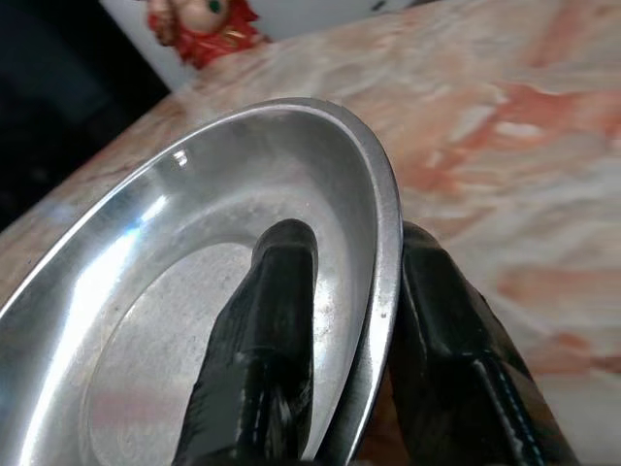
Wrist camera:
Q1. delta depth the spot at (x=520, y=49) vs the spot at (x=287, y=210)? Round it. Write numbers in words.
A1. nine centimetres

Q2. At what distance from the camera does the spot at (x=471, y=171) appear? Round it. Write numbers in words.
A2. twenty centimetres

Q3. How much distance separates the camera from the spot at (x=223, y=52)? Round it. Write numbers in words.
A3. ninety-four centimetres

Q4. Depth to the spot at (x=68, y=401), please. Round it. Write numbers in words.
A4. sixteen centimetres

